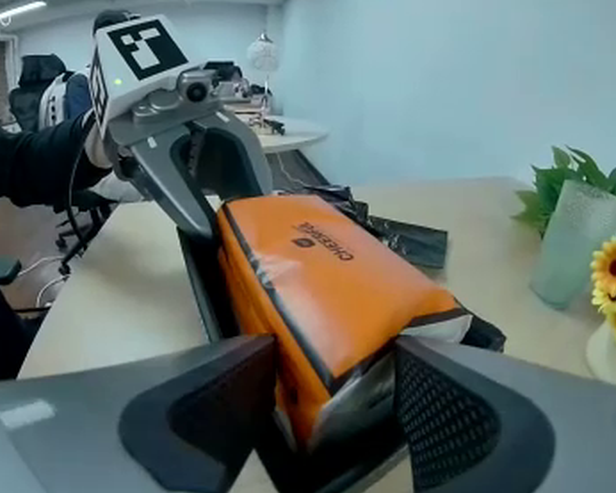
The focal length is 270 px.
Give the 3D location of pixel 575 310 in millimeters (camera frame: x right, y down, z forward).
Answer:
(311, 88, 228)

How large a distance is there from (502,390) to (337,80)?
228.6 centimetres

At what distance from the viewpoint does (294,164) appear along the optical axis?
3014 millimetres

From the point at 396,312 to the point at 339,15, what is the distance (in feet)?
8.004

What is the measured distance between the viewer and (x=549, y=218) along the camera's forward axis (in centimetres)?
38.0

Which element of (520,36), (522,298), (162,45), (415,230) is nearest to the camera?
(162,45)

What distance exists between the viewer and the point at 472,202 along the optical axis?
0.498m

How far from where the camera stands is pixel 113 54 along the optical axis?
0.477 feet

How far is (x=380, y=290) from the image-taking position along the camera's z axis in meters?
0.106

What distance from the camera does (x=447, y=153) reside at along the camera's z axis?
0.982 meters

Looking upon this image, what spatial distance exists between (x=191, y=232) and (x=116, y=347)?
14.5 centimetres

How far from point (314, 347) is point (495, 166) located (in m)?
0.979

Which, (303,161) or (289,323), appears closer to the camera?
(289,323)

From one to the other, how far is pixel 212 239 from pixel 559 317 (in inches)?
14.14

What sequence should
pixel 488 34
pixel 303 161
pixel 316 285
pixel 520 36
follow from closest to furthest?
pixel 316 285
pixel 520 36
pixel 488 34
pixel 303 161

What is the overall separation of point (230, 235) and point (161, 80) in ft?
0.448

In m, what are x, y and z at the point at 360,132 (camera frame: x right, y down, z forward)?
(0.348, -0.770, 1.681)

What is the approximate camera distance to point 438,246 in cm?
35.0

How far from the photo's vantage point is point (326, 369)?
8.9cm

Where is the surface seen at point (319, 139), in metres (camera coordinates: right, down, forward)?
(0.042, -0.441, 1.052)

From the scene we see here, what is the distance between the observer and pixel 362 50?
1.456 metres

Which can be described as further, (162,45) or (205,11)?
(205,11)

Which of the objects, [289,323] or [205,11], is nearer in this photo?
[289,323]
